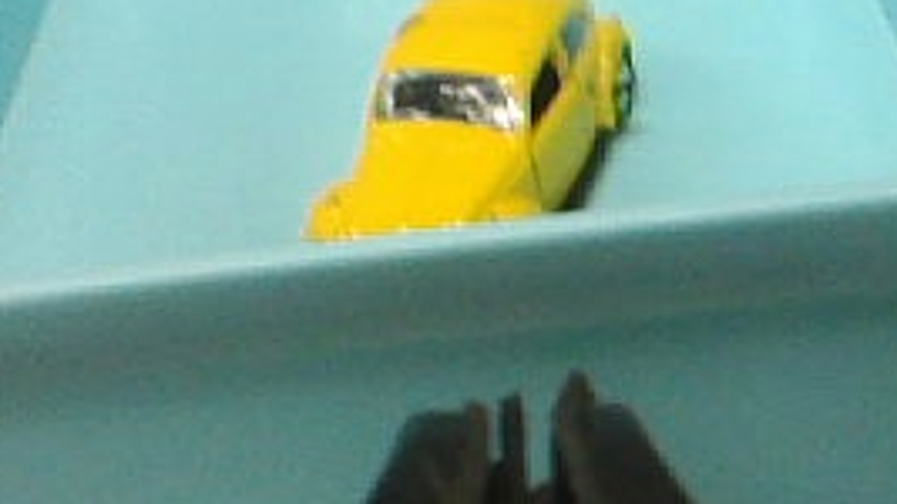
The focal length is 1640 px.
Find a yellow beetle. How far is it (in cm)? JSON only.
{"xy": [502, 82], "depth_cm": 32.8}
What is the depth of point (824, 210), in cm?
18.3
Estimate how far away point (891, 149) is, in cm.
35.7
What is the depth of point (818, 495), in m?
0.21
